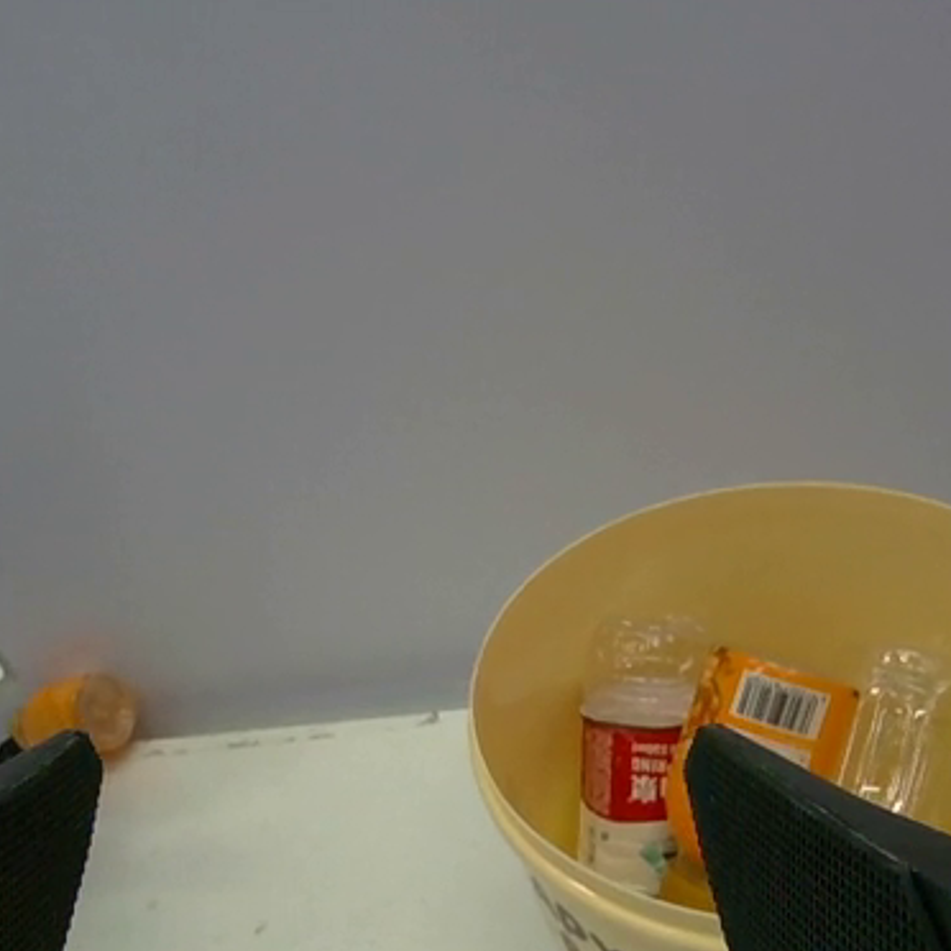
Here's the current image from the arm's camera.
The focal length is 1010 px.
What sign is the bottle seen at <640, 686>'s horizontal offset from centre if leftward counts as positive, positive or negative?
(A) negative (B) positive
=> A
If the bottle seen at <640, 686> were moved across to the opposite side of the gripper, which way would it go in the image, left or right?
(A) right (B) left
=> B
